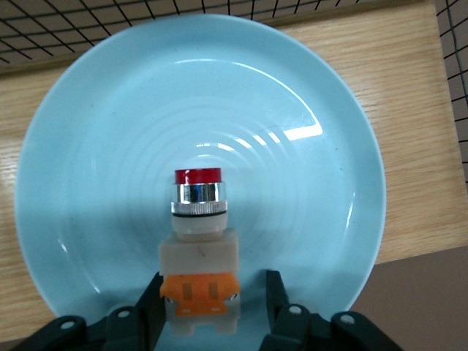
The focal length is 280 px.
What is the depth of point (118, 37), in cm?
13.7
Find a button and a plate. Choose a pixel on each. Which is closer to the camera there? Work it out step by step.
Button: pixel (198, 212), depth ~ 13.3 cm
Plate: pixel (96, 146), depth ~ 15.9 cm
Compare the depths: 13.3 < 15.9
Answer: button
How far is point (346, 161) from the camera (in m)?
0.167
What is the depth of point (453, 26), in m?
0.186
